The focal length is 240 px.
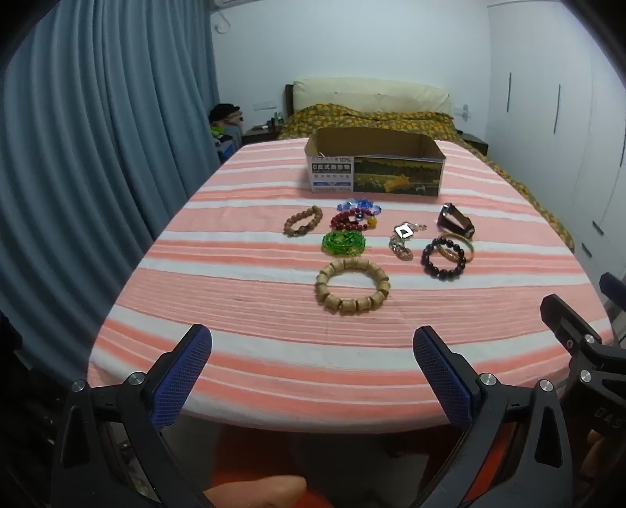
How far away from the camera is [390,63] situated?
177.2cm

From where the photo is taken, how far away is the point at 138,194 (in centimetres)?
118.8

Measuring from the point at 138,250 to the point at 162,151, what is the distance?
0.730 m

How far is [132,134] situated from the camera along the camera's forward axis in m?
1.023

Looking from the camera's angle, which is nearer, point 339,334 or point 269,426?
point 269,426

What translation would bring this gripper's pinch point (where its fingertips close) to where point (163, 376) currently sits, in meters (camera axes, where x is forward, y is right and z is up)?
(-0.067, -0.050, -0.005)

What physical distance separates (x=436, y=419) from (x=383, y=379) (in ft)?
0.233

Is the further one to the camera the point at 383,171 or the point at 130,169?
the point at 130,169

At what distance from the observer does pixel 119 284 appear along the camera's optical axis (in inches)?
42.57

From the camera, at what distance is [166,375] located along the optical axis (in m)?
0.065

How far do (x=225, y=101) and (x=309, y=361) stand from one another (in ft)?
9.610

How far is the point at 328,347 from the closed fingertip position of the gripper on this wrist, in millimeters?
122

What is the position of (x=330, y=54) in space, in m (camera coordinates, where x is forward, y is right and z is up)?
(1.799, 0.202, 2.074)

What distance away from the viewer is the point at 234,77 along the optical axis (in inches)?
79.07

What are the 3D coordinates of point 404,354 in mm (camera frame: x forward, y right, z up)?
(221, 97, -98)

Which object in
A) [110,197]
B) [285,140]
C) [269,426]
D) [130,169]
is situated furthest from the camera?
[130,169]

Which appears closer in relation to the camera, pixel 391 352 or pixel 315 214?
pixel 391 352

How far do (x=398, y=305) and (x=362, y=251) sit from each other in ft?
0.340

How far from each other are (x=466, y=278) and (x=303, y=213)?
11.26 inches

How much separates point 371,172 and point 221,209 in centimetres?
31.1

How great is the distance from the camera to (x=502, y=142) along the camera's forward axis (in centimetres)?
180.8

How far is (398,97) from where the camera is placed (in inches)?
75.06

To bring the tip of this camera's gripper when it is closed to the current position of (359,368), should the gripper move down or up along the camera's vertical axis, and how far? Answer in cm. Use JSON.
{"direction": "down", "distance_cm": 7.3}

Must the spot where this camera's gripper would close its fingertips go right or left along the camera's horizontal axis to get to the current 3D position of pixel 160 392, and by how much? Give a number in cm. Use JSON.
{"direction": "left", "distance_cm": 4.8}

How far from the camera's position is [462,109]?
6.491 feet

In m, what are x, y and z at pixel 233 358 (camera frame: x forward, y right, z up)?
(0.232, -0.082, -0.105)

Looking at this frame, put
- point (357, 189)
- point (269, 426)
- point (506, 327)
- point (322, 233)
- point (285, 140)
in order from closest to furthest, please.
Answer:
point (269, 426) → point (506, 327) → point (322, 233) → point (357, 189) → point (285, 140)
